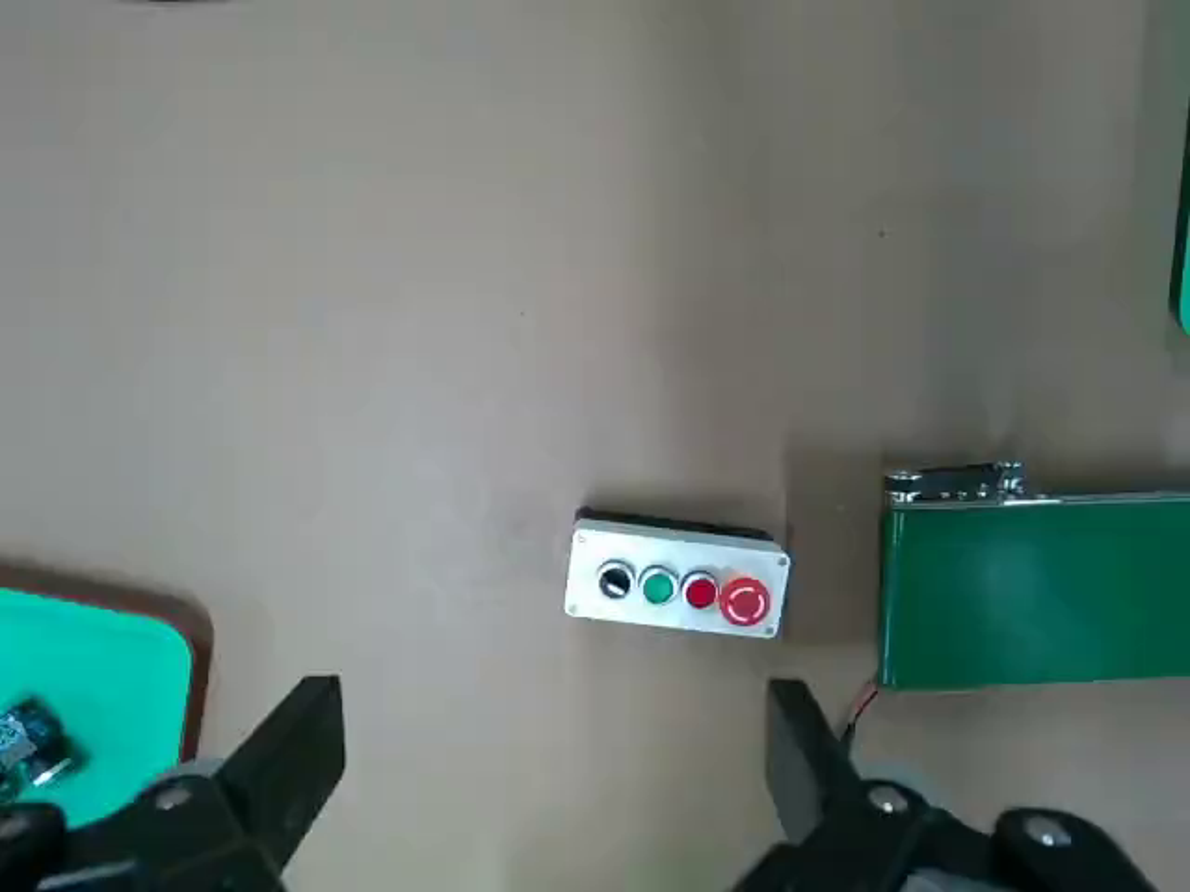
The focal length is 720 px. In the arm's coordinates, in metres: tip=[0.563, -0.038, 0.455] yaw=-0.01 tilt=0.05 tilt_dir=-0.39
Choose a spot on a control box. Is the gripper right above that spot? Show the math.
Control box: pixel (646, 571)
Spot straight below the gripper: (572, 437)
Error right in the picture: about 0.056 m
Error up in the picture: about -0.096 m
Picture right, in the arm's axes = (cos(yaw), sin(yaw)) = (cos(-0.01), sin(-0.01)) = (1.000, -0.010)
Picture up, in the arm's axes = (-sin(yaw), cos(yaw)) = (0.010, 1.000)
Move = error right * picture right + error up * picture up = 0.056 * (1.000, -0.010) + (-0.096) * (0.010, 1.000) = (0.055, -0.097) m
Target = tip + move = (0.563, -0.038) + (0.055, -0.097) = (0.618, -0.135) m
Length of the move = sqrt(0.055^2 + (-0.097)^2) = 0.112 m
Lined up (within 0.02 m)? 0.112 >= 0.02, so no
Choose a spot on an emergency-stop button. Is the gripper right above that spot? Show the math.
Emergency-stop button: pixel (746, 599)
Spot straight below the gripper: (572, 437)
Error right in the picture: about 0.130 m
Error up in the picture: about -0.115 m
Picture right, in the arm's axes = (cos(yaw), sin(yaw)) = (cos(-0.01), sin(-0.01)) = (1.000, -0.010)
Picture up, in the arm's axes = (-sin(yaw), cos(yaw)) = (0.010, 1.000)
Move = error right * picture right + error up * picture up = 0.130 * (1.000, -0.010) + (-0.115) * (0.010, 1.000) = (0.129, -0.116) m
Target = tip + move = (0.563, -0.038) + (0.129, -0.116) = (0.692, -0.154) m
Length of the move = sqrt(0.129^2 + (-0.116)^2) = 0.173 m
Lined up (within 0.02 m)? 0.173 >= 0.02, so no
